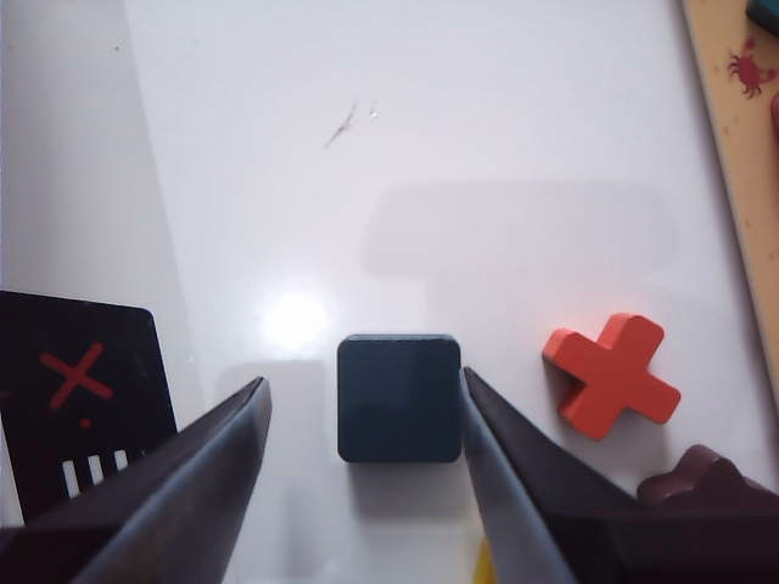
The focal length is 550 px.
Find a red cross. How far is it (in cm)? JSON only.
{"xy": [612, 374], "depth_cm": 14.9}
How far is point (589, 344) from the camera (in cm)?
14.9
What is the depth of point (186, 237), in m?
0.164
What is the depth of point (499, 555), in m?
0.090
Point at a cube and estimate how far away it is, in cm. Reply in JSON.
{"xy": [399, 397], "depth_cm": 14.8}
